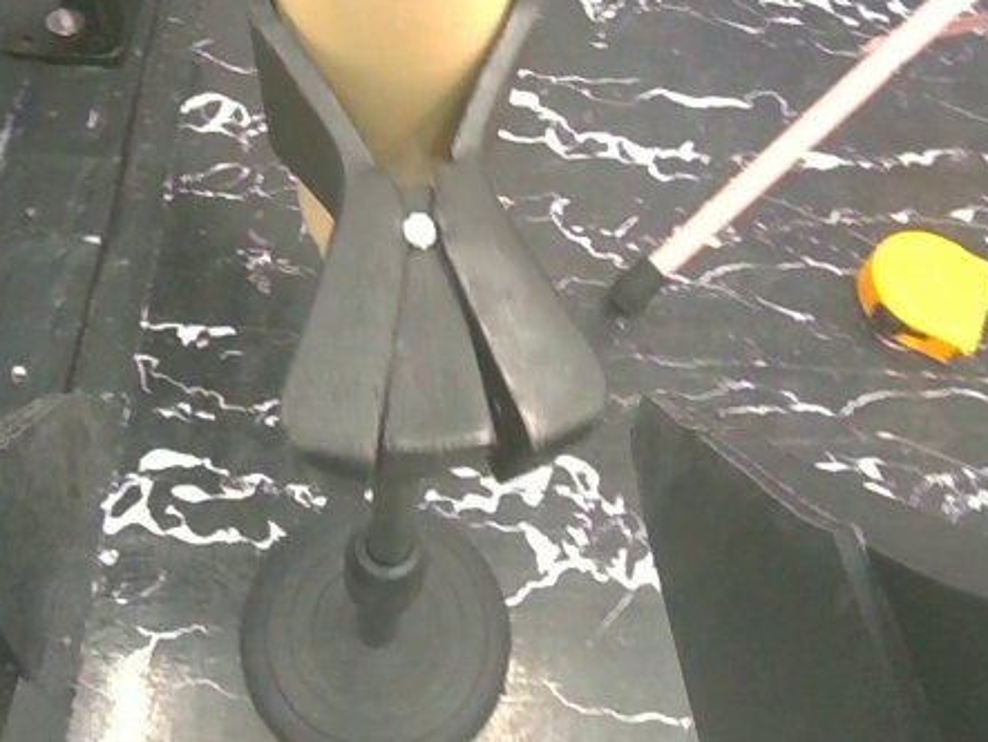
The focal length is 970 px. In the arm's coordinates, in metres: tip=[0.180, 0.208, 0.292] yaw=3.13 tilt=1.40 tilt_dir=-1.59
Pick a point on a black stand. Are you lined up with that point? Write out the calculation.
Black stand: pixel (445, 372)
Where the gripper would land if it went straight down: (360, 415)
Gap right in the picture ≈ 0.009 m
Gap up in the picture ≈ -0.008 m (measured in the arm's xy plane; from this camera angle, the point appears above the landing spot)
Picture right, in the arm's axes = (cos(yaw), sin(yaw)) = (cos(3.13), sin(3.13)) = (-1.000, 0.012)
Picture up, in the arm's axes = (-sin(yaw), cos(yaw)) = (-0.012, -1.000)
Move = gap right * picture right + gap up * picture up = 0.009 * (-1.000, 0.012) + (-0.008) * (-0.012, -1.000) = (-0.009, 0.008) m
New position = tip + move = (0.180, 0.208) + (-0.009, 0.008) = (0.171, 0.216) m
Distance to move = sqrt((-0.009)^2 + 0.008^2) = 0.012 m
Lined up (within 0.02 m)? 0.012 < 0.02, so yes
